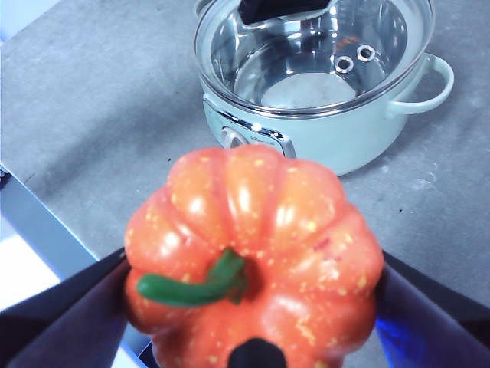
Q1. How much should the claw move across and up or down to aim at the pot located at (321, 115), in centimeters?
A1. 6.4 cm to the right, 1.7 cm up

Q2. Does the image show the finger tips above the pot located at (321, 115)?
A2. no

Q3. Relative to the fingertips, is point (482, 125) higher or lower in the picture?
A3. higher

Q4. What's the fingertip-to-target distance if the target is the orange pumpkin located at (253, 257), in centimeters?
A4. around 4.6 cm

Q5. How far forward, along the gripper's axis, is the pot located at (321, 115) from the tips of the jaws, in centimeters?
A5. around 19.6 cm

